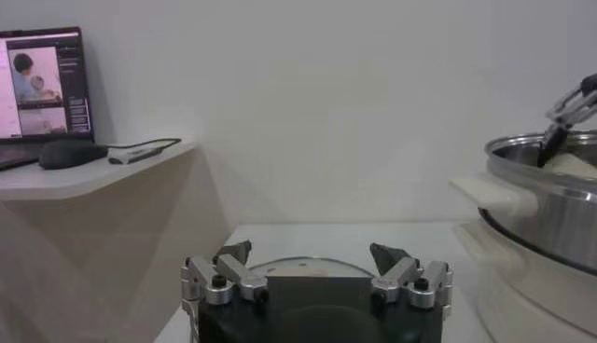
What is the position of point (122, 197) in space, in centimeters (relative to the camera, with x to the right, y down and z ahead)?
(-43.9, 6.0, 75.5)

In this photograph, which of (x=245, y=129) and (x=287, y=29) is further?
(x=245, y=129)

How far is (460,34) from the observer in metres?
0.572

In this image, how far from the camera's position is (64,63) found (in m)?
0.660

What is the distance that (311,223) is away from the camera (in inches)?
27.69

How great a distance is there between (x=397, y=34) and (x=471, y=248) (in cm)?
43.7

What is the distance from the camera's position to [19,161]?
528mm

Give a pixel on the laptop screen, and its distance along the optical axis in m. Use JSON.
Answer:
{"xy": [42, 85], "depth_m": 0.668}

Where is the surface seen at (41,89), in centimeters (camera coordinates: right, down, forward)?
(-57.0, -18.4, 66.9)

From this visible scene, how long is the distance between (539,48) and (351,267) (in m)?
0.529

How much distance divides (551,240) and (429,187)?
398mm

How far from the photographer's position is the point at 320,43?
60.7 centimetres

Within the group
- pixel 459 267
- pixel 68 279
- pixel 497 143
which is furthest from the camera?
pixel 68 279

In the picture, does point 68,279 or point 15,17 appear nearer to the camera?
point 15,17

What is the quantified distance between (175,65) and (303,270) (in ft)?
1.639

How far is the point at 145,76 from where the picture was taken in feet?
2.197

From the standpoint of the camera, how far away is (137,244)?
2.580ft

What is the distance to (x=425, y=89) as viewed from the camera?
23.74 inches
